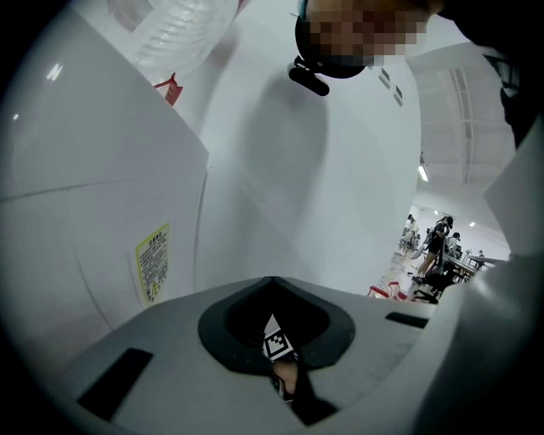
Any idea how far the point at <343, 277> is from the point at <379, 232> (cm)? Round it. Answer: 24
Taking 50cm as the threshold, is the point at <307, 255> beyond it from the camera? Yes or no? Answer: No
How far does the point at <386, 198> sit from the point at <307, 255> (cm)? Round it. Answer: 38
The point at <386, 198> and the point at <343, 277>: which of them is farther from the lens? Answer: point at <343, 277>
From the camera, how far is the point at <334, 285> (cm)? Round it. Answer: 45
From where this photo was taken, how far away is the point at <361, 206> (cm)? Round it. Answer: 36
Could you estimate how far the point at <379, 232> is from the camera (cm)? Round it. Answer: 44
